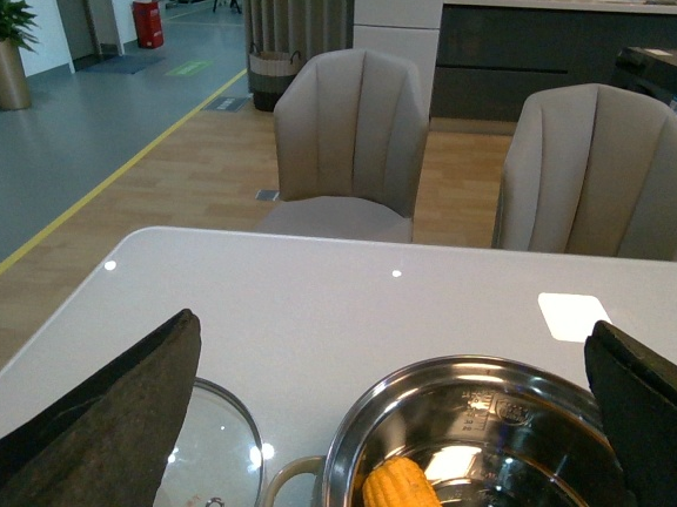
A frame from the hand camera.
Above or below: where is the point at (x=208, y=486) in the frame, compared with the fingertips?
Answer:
In the frame, the point at (x=208, y=486) is below the fingertips.
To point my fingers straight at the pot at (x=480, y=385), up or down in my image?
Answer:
Down from the camera's view.
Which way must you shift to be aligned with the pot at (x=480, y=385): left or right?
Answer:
Looks like right.
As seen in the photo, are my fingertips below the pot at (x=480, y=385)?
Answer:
No.
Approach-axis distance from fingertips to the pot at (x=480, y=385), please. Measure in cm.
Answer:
Something like 18.1 cm.
